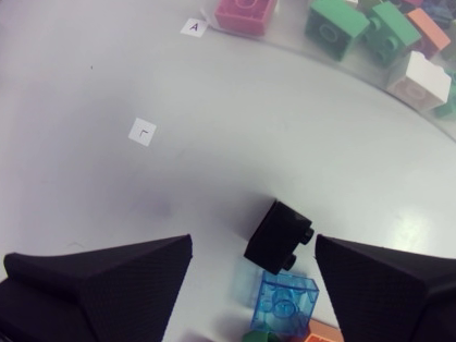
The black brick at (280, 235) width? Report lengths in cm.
2.0 centimetres
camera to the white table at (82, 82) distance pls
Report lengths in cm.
15.7 centimetres
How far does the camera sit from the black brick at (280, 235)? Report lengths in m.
0.113 metres
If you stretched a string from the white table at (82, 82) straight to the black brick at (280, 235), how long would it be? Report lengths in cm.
19.3 centimetres
